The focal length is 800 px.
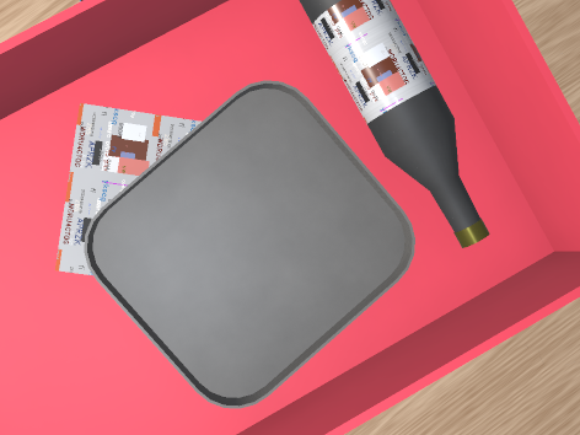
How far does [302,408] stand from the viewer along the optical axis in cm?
74.9

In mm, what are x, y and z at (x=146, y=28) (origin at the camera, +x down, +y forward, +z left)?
(-178, 754, 135)

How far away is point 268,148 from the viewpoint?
77.8cm

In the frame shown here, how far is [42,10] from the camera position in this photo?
793 mm

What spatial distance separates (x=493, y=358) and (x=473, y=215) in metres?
0.158

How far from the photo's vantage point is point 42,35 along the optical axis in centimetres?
62.9

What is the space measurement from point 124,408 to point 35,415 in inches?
3.41

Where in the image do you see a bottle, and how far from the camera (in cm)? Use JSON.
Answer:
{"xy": [388, 81], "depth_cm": 74.1}

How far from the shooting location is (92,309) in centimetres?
78.3

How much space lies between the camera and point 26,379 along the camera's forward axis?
77.4 cm

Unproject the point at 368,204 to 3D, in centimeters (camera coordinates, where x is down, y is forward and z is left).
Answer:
(-1.3, 78.7, -7.7)

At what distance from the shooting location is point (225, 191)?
0.775 m

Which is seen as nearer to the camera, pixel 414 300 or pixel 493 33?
pixel 493 33

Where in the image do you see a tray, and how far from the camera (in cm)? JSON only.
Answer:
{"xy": [250, 245], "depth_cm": 77.8}

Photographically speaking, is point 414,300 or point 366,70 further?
point 414,300

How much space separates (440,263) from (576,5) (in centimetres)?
30.8

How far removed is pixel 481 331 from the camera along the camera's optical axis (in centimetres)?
68.1

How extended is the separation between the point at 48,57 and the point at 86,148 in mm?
114
